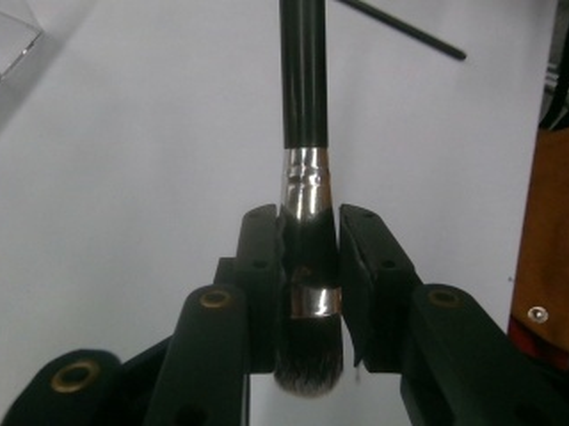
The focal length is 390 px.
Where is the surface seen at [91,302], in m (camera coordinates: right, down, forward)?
(-0.092, 0.043, 0.181)

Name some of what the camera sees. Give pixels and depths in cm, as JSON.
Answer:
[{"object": "thick makeup brush", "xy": [304, 160], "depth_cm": 8.3}]

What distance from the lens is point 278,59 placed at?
24.7 centimetres

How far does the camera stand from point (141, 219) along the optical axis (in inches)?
7.81

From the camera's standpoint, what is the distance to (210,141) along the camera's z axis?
0.22m

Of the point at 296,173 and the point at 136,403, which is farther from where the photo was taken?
the point at 296,173

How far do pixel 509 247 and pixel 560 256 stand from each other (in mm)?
79

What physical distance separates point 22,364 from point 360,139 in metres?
0.21

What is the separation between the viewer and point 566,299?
253 mm

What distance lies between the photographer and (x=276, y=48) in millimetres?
250

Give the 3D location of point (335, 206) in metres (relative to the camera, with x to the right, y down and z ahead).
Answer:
(0.028, -0.003, 0.215)

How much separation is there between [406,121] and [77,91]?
198 millimetres

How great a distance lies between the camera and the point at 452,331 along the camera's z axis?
0.06m

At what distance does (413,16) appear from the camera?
0.28 m

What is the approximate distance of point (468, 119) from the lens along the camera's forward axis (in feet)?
0.81

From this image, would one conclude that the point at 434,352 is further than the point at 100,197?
No

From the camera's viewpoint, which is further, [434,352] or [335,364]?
[335,364]

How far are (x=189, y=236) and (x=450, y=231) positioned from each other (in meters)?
0.14
